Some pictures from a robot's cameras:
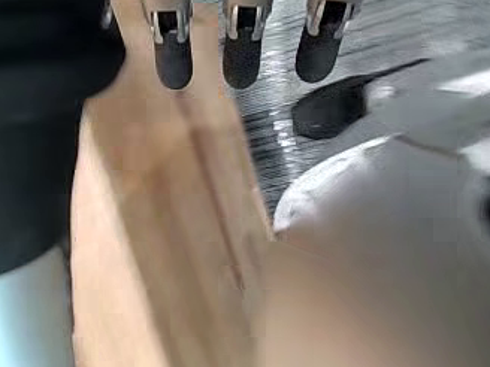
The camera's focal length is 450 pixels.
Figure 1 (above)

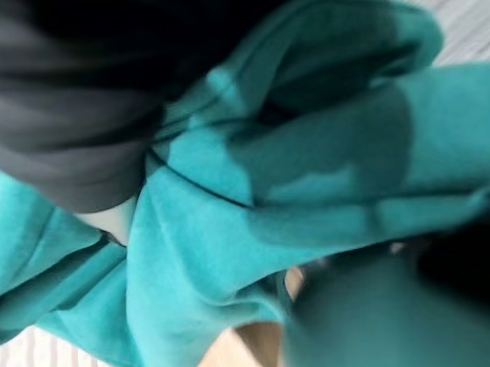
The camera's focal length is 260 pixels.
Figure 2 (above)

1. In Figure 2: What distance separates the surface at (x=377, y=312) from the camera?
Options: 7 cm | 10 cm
7 cm
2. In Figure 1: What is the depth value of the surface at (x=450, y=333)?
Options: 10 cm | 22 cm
10 cm
